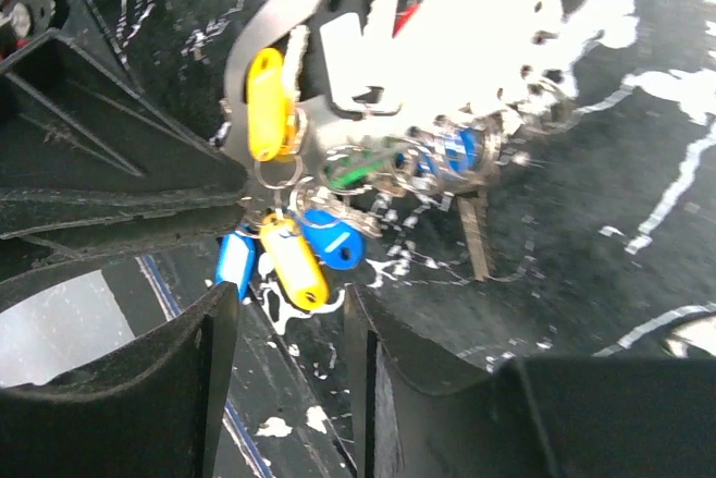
Checking alignment with the bare silver key near 470,204: does the arm go left or right?
right
How far should the end effector advance along its axis to be level with the yellow tag near 284,244 in centimeters?
5.5 centimetres
Project the fingertip-to-bare silver key near 470,204 vector onto the approach axis: how long is it in centimeters?
3.4 centimetres
Give the lateral move that would center the gripper on the yellow tag near 284,244. Use centimeters.
left by 0.5 centimetres
